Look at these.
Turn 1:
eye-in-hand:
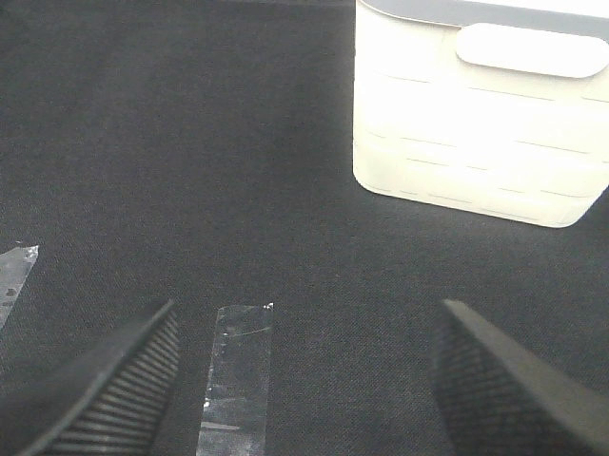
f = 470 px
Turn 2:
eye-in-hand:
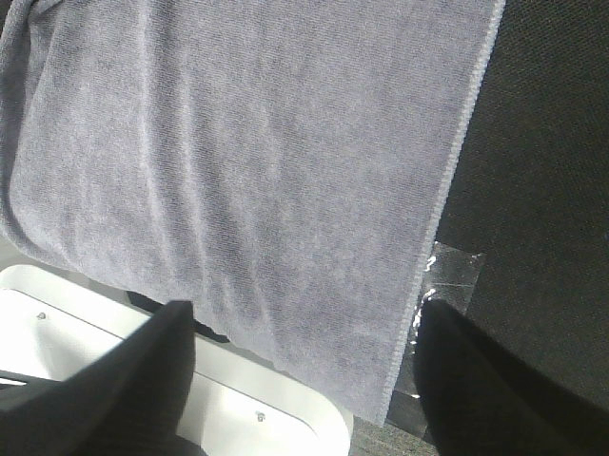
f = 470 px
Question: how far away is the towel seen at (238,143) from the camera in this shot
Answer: 11.3 inches.

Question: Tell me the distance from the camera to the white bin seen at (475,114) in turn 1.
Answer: 13.5 inches.

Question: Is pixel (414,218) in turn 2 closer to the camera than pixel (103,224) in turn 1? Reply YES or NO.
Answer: YES.

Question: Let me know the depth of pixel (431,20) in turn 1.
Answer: 11.8 inches.

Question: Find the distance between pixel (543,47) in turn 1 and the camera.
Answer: 11.4 inches.

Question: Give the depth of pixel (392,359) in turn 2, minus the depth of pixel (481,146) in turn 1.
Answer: -3.0 inches.

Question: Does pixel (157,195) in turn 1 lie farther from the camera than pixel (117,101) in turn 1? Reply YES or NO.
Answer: NO.

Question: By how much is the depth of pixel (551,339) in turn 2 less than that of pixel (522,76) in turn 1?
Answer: 1.7 inches.

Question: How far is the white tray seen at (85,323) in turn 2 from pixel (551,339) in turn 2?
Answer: 19.8 inches.

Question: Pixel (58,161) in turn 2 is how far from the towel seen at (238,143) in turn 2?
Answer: 5.5 inches.

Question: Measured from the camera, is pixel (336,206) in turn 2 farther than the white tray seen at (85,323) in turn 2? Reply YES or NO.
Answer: NO.

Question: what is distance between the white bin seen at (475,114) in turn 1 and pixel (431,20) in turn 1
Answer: 3.1 inches.

